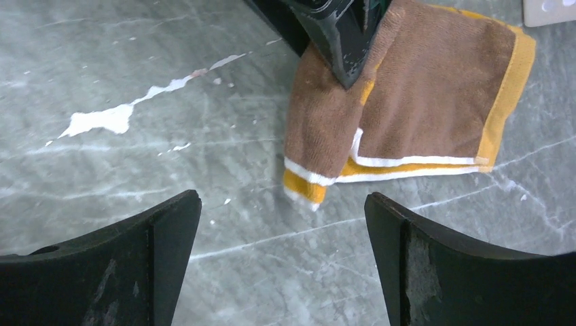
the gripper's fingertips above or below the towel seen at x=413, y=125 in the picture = below
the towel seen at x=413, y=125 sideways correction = right 9.7 cm
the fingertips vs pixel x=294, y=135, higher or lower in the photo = lower
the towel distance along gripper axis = 8.5 cm
